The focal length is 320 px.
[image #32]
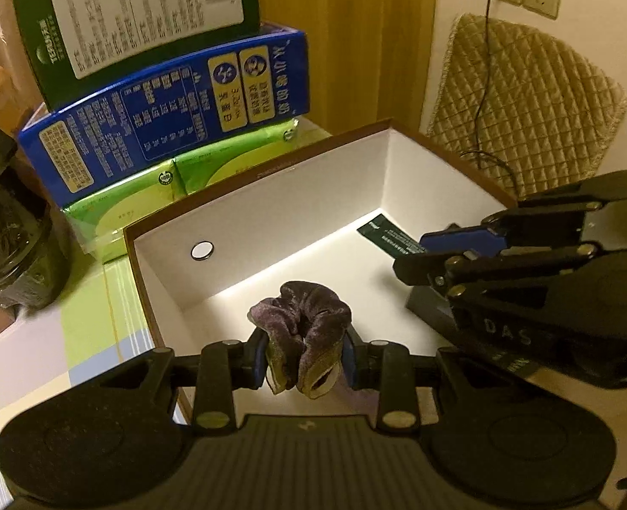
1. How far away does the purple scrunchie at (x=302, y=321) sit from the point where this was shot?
roughly 5.5in
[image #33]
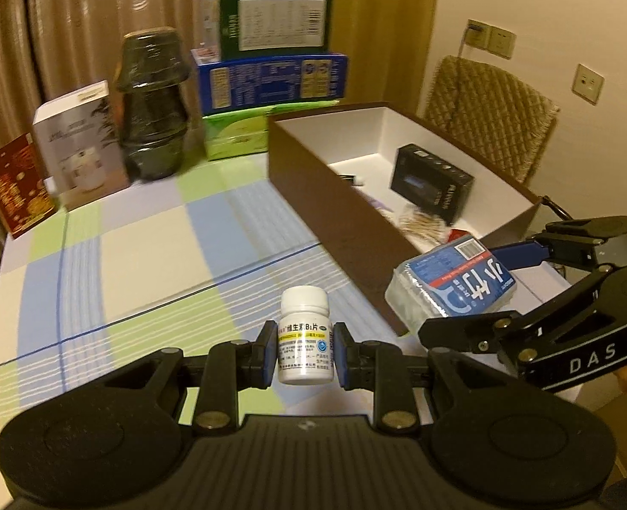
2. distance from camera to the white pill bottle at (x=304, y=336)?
roughly 5.4in
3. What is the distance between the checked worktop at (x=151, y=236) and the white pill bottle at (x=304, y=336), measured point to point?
roughly 14.5in
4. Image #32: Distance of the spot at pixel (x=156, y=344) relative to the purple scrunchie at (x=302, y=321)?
roughly 3.0in
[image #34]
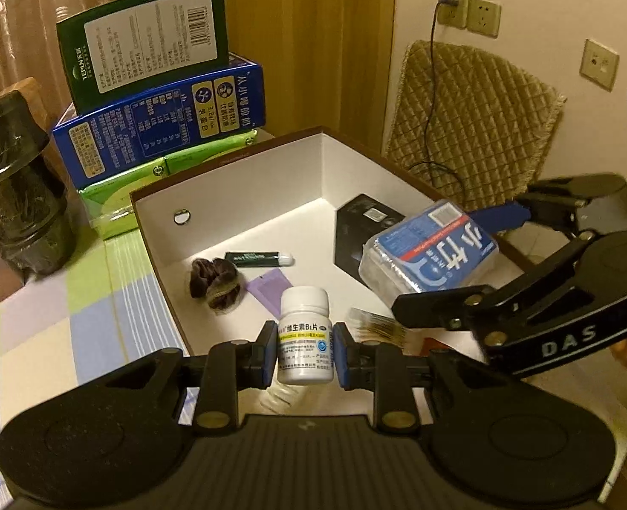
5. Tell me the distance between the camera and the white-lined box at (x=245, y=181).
roughly 14.1in
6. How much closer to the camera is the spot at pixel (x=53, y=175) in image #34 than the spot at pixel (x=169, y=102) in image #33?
5.1in
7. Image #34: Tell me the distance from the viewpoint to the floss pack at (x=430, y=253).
roughly 6.6in
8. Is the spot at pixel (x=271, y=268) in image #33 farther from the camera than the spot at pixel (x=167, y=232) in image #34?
yes
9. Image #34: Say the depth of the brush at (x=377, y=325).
roughly 11.0in
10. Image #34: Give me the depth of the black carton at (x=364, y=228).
roughly 11.9in
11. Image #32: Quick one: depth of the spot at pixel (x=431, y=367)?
roughly 3.6in
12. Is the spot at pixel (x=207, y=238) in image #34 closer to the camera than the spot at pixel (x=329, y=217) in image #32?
no
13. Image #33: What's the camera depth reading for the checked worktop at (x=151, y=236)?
roughly 16.5in
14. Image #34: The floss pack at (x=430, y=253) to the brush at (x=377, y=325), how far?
roughly 5.1in
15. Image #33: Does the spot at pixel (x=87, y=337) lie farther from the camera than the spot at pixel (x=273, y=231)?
no
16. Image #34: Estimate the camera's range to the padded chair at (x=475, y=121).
roughly 24.9in
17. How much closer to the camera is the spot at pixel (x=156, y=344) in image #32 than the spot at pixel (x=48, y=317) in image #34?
6.4in
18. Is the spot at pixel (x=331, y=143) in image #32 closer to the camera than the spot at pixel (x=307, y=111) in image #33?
yes
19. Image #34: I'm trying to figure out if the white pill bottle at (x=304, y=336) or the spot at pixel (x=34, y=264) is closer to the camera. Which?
the white pill bottle at (x=304, y=336)
